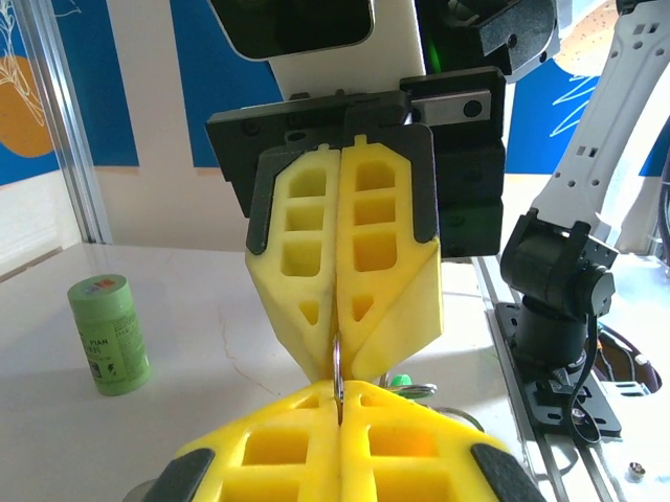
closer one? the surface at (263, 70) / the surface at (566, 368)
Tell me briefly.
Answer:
Looks like the surface at (566, 368).
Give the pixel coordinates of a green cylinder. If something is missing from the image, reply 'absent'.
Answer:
(108, 333)
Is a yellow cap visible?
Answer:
no
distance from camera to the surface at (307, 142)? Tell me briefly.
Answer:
Roughly 0.128 meters.
